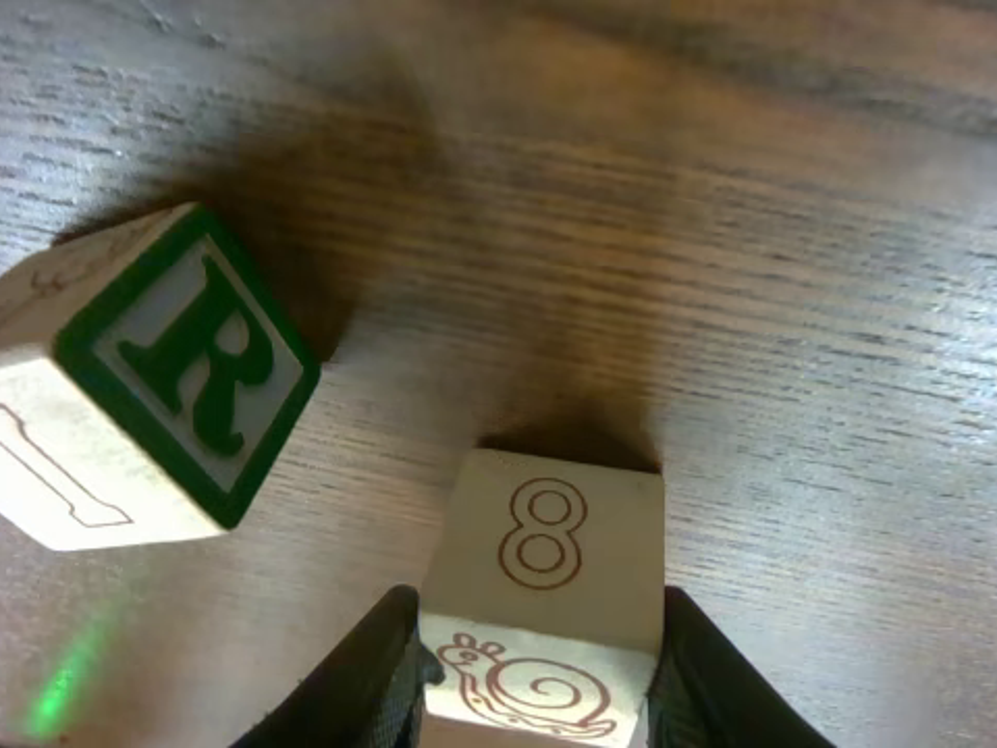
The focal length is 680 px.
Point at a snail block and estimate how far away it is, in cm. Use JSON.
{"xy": [541, 609], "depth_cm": 8.3}
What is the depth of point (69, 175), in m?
0.084
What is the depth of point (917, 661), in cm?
12.6
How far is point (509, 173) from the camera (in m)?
0.074
